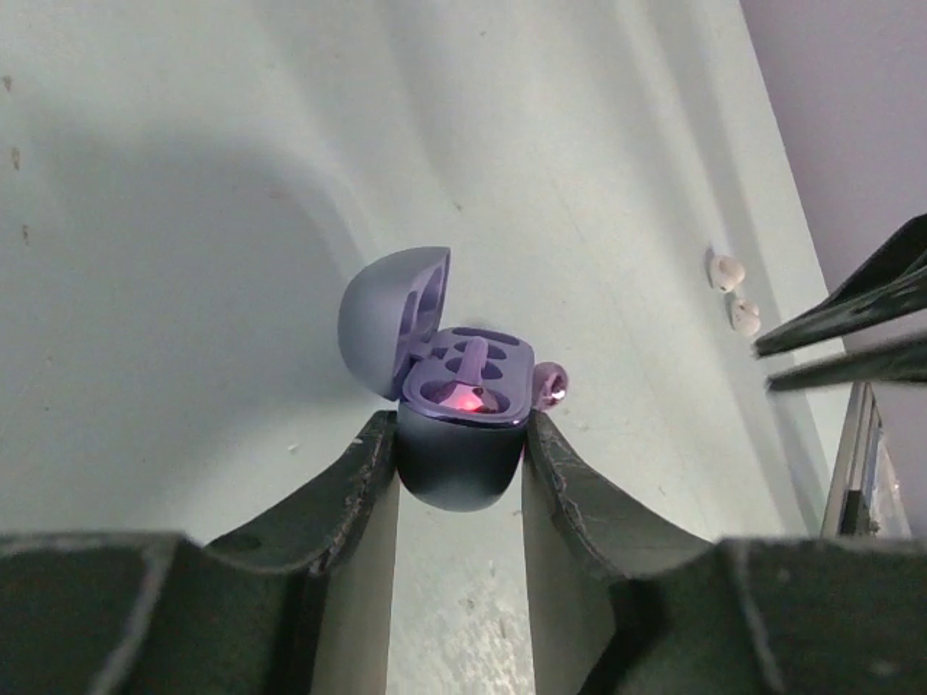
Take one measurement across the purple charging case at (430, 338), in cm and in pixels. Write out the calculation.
Physical size ≈ 5.5 cm
Edges: (390, 254), (503, 489)
Size in the image = √((503 − 390)² + (489 − 254)²) = 261 px
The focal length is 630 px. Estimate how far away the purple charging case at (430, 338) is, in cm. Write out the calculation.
Depth = focal length × physical size ÷ size in the image = 630 × 5.5 ÷ 261 = 13.3 cm
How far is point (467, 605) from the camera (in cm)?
18.7
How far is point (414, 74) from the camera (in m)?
0.212
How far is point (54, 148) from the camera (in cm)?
12.4
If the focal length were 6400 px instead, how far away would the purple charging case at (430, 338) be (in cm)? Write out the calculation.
Depth = focal length × physical size ÷ size in the image = 6400 × 5.5 ÷ 261 = 134.9 cm
